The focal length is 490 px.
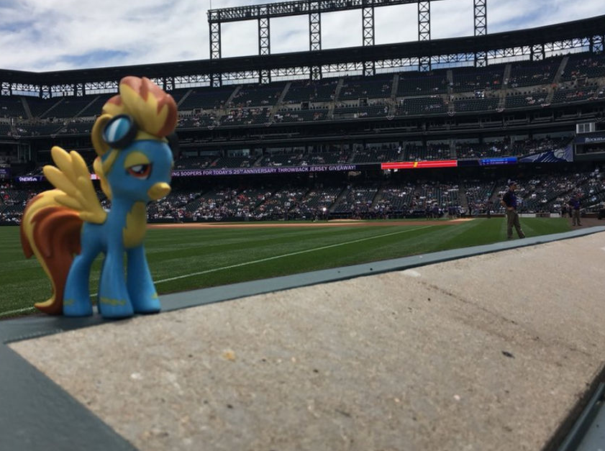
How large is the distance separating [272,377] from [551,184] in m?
49.1

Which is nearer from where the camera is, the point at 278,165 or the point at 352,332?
the point at 352,332

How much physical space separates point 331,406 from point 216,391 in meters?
0.56

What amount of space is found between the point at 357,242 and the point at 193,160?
45848 millimetres

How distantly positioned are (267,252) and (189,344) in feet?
31.1

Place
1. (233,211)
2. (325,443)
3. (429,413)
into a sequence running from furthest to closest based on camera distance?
(233,211) → (429,413) → (325,443)

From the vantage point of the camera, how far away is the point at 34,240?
3227mm

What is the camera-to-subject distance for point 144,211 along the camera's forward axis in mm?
3274

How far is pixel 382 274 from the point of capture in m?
5.13

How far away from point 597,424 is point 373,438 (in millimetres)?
1888

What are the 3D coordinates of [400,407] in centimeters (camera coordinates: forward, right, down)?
(251, 49, 91)

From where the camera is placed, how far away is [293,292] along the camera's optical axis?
4.00 m

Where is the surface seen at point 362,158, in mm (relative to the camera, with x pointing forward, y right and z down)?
(52388, 6365, -7197)

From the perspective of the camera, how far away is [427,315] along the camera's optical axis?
407cm

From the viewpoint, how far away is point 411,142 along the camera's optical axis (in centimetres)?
5552

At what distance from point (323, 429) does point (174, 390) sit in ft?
2.27

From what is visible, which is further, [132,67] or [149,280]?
[132,67]

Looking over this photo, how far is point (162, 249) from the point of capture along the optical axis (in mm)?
14123

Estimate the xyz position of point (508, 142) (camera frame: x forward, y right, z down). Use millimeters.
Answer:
(52938, 21920, -8952)

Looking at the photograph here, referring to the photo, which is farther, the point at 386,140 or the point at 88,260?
the point at 386,140

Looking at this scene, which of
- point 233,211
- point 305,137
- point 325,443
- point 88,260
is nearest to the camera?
point 325,443

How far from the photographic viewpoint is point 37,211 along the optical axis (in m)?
3.23

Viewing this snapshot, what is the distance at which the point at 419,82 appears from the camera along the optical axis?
5971 centimetres
